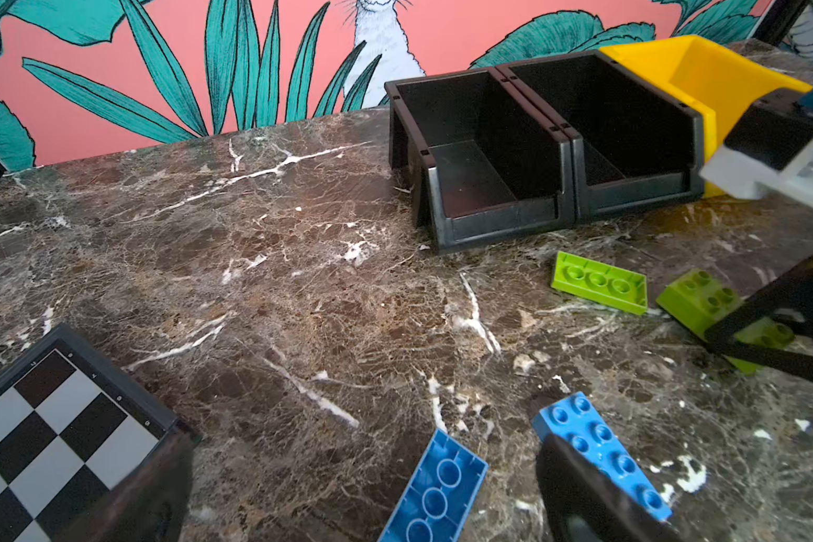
1. If this image were projected onto a thin translucent screen, which side of the blue lego at [424, 526] would the lime green studded plastic brick at [606, 284] seem to be on, left or right, to someone standing behind the screen? Answer in JSON.
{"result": "left"}
2. Which side of the lime green studded plastic brick at [606, 284], left or right in the camera view, faces away from the blue lego at [424, 526]? Answer in JSON.
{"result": "right"}
